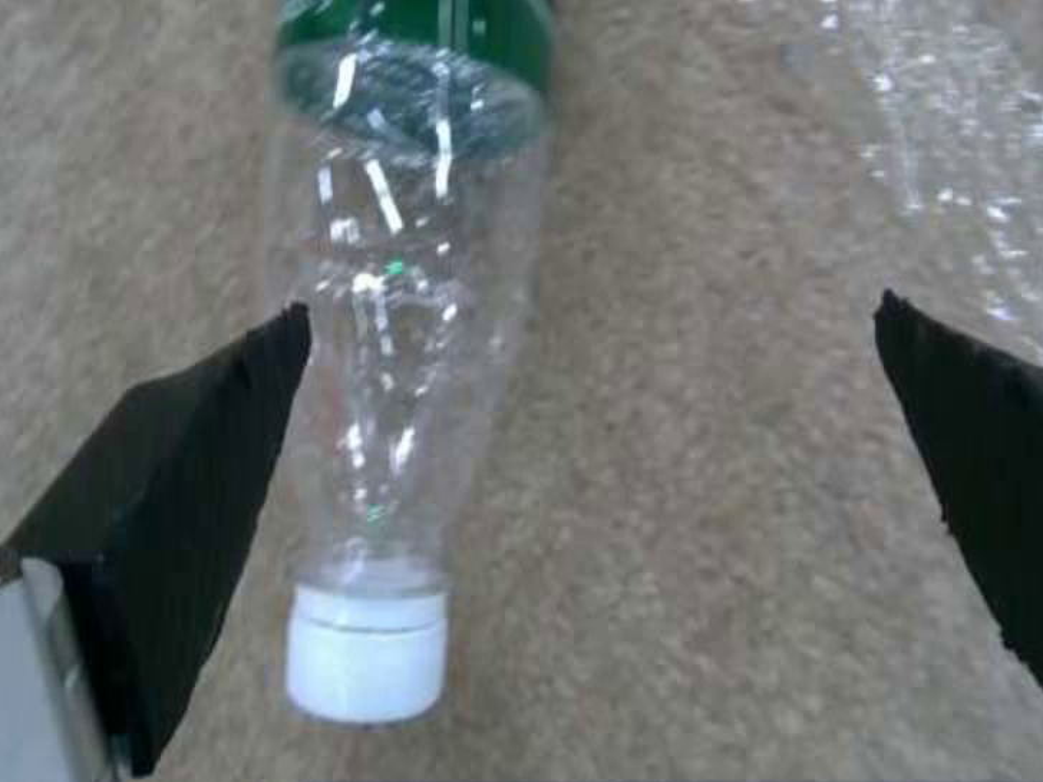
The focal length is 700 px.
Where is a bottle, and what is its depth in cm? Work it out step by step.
Position in the image: (412, 247)
Edges: (266, 257), (532, 273)
Size in pixels = √((532 − 266)² + (273 − 257)²) = 266 px
Actual size ≈ 5.5 cm
Distance from the camera = focal length × actual size / size in pixels = 700 × 5.5 / 266 = 14.5 cm
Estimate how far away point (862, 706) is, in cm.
16.2
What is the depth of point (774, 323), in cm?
17.4
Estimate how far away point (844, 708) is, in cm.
16.2
